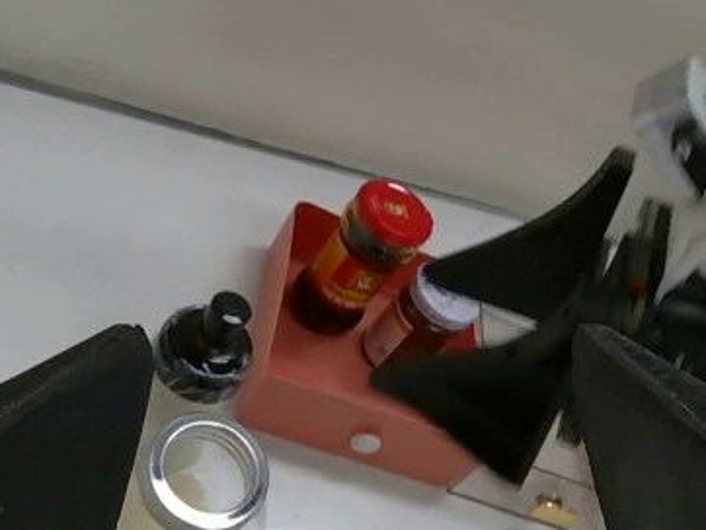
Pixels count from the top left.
the red-lid jar at (387, 221) longest visible dimension ... 15cm
breadth of the red-lid jar at (387, 221) ... 5cm
the red-lid jar at (387, 221) camera range ... 57cm
estimated depth of the small silver-lidded jar at (192, 517) ... 38cm
